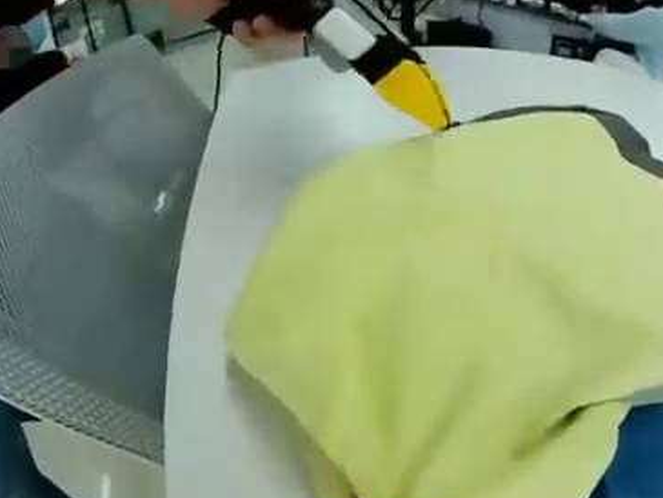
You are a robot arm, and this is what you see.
Of pixel (x=144, y=471) and pixel (x=376, y=495), is the latter farther from the camera? Return a boolean. Answer: false
Is pixel (x=166, y=175) more than 15 cm from where the picture was taken? Return a boolean. Answer: true
Which is closer: pixel (x=653, y=153), pixel (x=416, y=271)? Tell me briefly. Answer: It looks like pixel (x=416, y=271) is nearer.
Which of pixel (x=184, y=308) and pixel (x=485, y=129) is at the greater distance from the camera? Tell me briefly. Answer: The more distant is pixel (x=485, y=129).
Distance of pixel (x=485, y=129) relative to pixel (x=144, y=471)? Tell me briefly. Answer: Around 107.0 cm, point to point.
